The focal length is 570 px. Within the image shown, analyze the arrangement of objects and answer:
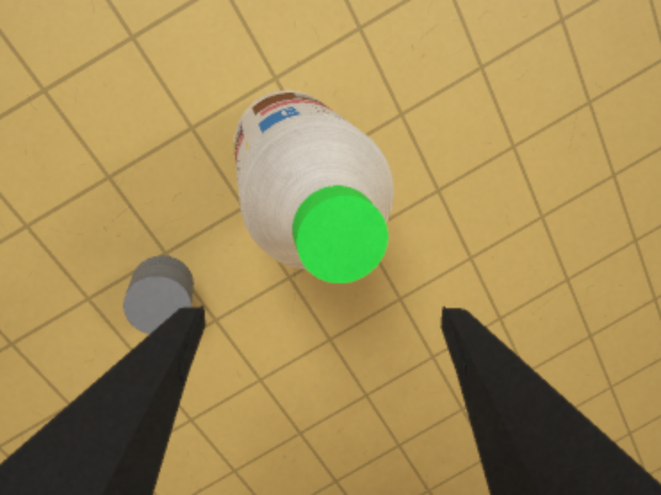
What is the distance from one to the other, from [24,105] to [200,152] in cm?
9.4

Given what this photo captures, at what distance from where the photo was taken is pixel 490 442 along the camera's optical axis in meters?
0.11

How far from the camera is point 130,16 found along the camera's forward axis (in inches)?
11.75

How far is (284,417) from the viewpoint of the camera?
40.4 cm

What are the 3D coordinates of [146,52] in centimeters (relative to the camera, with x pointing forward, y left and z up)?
(30.6, 9.8, 10.4)

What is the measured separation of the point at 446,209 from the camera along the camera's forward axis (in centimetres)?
36.9

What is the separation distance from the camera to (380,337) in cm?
39.5

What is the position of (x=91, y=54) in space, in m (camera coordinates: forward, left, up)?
(0.301, 0.126, 0.102)

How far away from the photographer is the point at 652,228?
1.322ft

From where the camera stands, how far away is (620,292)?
41.8 centimetres

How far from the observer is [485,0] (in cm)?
32.7
